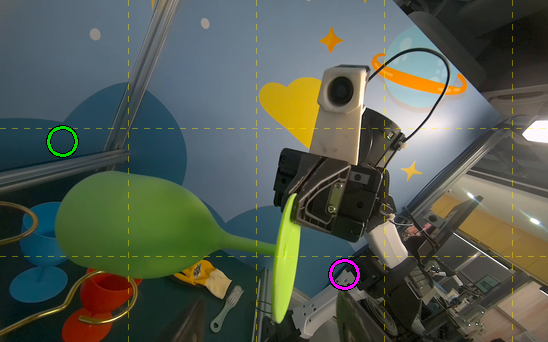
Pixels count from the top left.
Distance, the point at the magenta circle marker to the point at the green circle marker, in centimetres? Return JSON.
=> {"value_cm": 82.3}
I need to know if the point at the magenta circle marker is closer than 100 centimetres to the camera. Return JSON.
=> {"value": true}
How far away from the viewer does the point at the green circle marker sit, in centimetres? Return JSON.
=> {"value_cm": 52.5}
